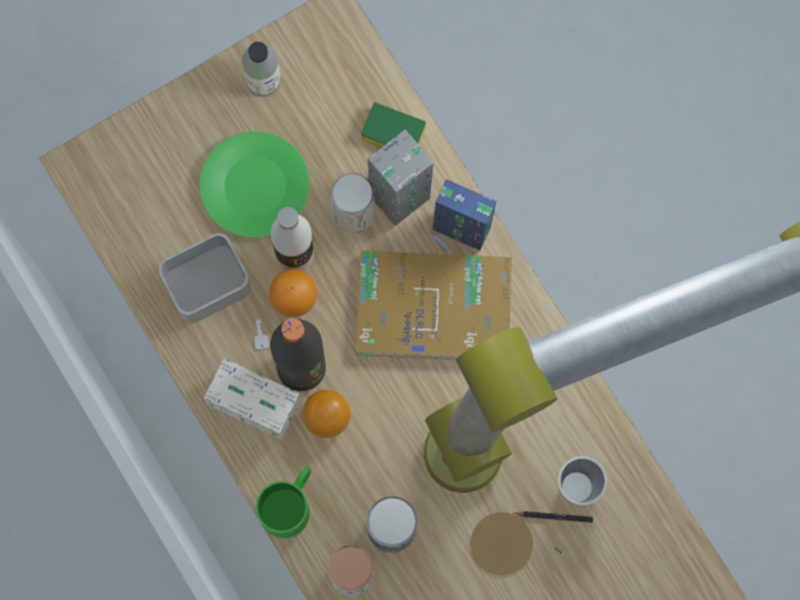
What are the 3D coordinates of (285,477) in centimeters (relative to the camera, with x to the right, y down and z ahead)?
(-17.4, 26.9, 292.9)

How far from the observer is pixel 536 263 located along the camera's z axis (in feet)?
12.22

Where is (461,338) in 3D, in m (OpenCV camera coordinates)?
(0.094, 0.059, 2.948)

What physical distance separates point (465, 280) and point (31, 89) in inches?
48.25

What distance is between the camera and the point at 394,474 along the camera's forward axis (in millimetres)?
2931

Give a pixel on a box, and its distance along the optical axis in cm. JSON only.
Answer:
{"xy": [252, 399], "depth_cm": 288.1}

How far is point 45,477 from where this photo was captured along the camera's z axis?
3.63 meters

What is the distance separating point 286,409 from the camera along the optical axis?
2.88 metres

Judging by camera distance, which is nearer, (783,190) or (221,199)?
(221,199)

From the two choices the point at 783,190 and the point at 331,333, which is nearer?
the point at 331,333

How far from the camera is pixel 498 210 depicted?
12.296 feet

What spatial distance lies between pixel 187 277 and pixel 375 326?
0.996 feet

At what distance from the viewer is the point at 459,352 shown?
2.94 metres

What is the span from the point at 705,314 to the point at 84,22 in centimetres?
179.0

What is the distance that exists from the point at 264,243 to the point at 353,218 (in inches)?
6.74

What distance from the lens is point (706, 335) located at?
370.0cm

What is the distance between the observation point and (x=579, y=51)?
3818 millimetres

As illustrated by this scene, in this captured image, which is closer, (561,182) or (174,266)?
(174,266)
